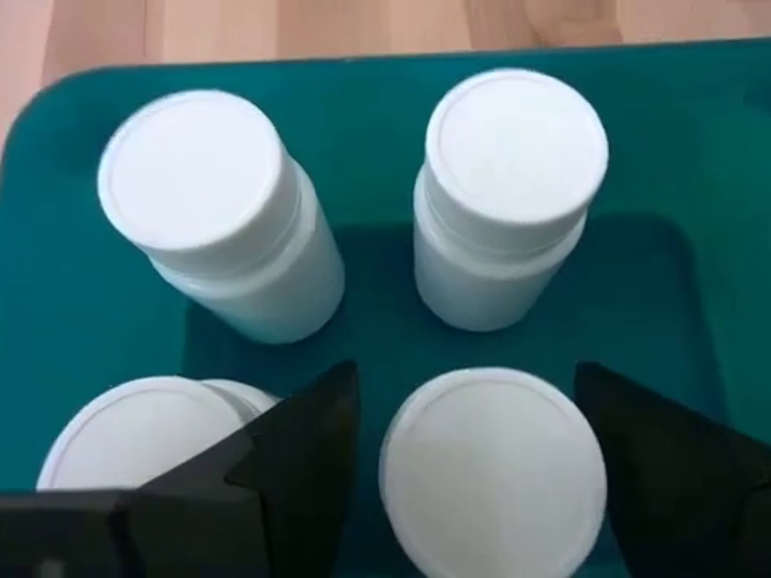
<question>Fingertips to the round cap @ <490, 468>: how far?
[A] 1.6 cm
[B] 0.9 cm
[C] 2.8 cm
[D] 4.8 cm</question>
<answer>[C] 2.8 cm</answer>
